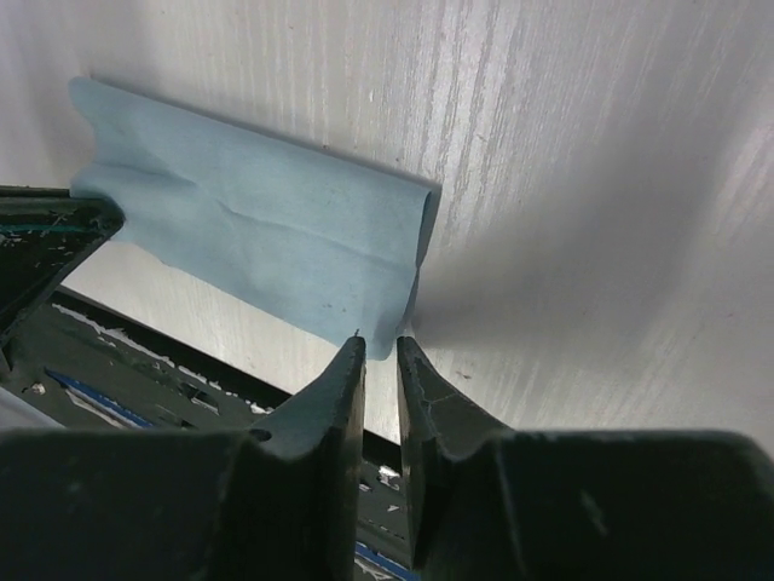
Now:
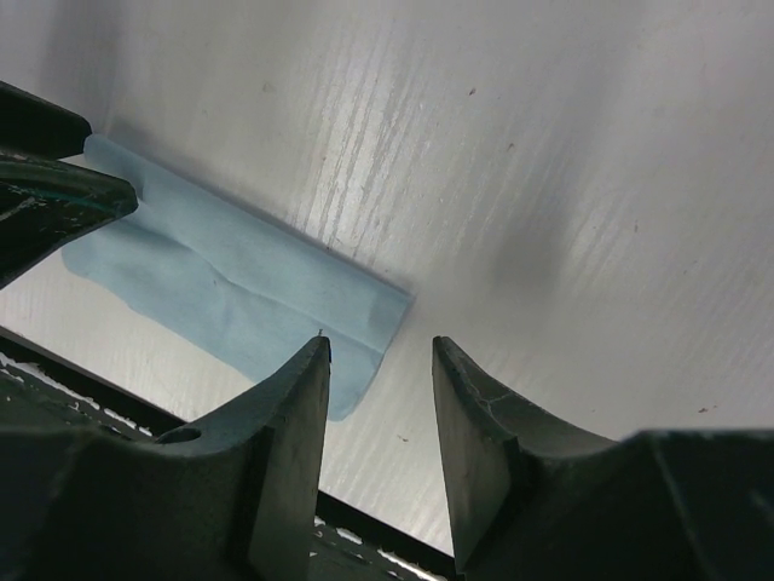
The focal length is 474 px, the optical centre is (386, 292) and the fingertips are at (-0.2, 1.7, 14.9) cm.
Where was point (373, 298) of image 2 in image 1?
[388, 200]
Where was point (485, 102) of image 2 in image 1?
out of view
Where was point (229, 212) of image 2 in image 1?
[205, 127]
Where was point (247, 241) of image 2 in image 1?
[233, 158]
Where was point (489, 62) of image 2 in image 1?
out of view
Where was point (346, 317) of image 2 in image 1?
[363, 230]
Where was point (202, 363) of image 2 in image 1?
[241, 311]
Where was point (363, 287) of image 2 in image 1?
[374, 188]
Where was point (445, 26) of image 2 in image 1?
out of view
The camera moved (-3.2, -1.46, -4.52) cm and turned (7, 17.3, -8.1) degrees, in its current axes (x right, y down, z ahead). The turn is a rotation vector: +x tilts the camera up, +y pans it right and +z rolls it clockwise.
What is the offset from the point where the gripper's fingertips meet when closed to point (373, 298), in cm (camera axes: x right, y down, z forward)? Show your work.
Same point in image 1: (388, 200)
Lens distortion: small
Without the rotation = (388, 200) rotated by (-7, -17.3, 8.1) degrees = (252, 248)
Parallax in x = 252 − 373 = -121 px
Pixels from centre = 252 − 386 = -134 px
Depth = (focal length × move right − pixels from centre × move ahead) ÷ parallax = (474 × (-3.2) − (-134) × (-4.52)) ÷ (-121) = (-1516.8 − 605.68) ÷ (-121) = -2122.48 ÷ (-121) = 17.5 cm
Right of the camera = (x − centre x) × depth ÷ focal length = (373 − 386) × 17.5 ÷ 474 = -0.5 cm
Down from the camera = (y − centre y) × depth ÷ focal length = (298 − 292) × 17.5 ÷ 474 = 0.2 cm
Offset = (right, down, depth) − fingertips = (-0.5, 0.2, 17.5) − (-0.2, 1.7, 14.9) = (-0.3, -1.5, 2.6) cm
Between the fingers? no
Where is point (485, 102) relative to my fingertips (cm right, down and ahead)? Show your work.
Same point in image 1: out of view, so can't triangulate
Depth ≈ 14.6 cm
Right of the camera = (x − centre x) × depth ÷ focal length = (485 − 386) × 14.6 ÷ 474 = 3.0 cm
Down from the camera = (y − centre y) × depth ÷ focal length = (102 − 292) × 14.6 ÷ 474 = -5.9 cm
Offset = (right, down, depth) − fingertips = (3.0, -5.9, 14.6) − (-0.2, 1.7, 14.9) = (3.2, -7.6, -0.3) cm
Between the fingers? no
